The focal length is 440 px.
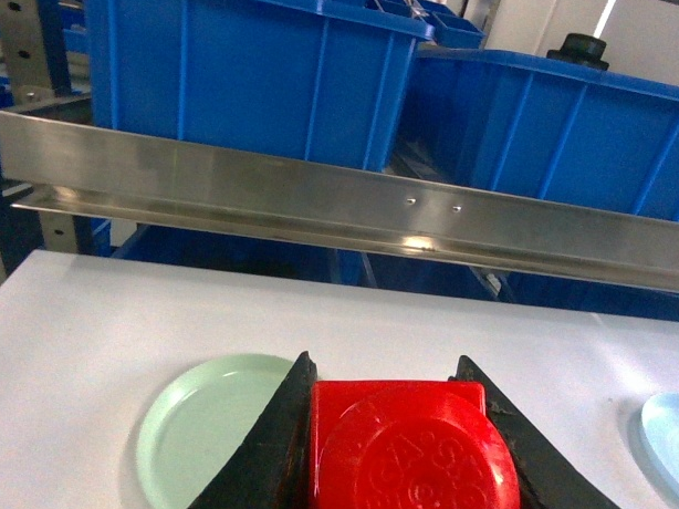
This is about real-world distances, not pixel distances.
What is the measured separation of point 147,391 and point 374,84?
0.374 meters

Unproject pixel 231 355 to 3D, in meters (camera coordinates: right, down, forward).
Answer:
(-0.109, 0.102, 0.441)

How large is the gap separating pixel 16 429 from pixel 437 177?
48.9 centimetres

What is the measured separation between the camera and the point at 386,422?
68 mm

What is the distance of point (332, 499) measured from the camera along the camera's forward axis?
0.203 feet

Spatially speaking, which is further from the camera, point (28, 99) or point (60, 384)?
point (28, 99)

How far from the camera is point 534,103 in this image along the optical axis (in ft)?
1.595

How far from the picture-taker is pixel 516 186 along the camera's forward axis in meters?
0.528

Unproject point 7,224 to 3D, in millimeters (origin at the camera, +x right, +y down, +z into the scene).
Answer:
(-489, -44, 650)

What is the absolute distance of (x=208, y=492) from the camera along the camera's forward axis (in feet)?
0.195

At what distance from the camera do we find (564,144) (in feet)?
1.672

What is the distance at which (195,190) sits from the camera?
0.483 meters

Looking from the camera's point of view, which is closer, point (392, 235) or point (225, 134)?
point (225, 134)

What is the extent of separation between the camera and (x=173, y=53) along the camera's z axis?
16.84 inches

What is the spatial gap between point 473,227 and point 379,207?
0.122 meters

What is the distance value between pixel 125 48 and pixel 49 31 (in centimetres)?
18.6

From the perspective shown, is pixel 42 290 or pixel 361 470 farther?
pixel 42 290
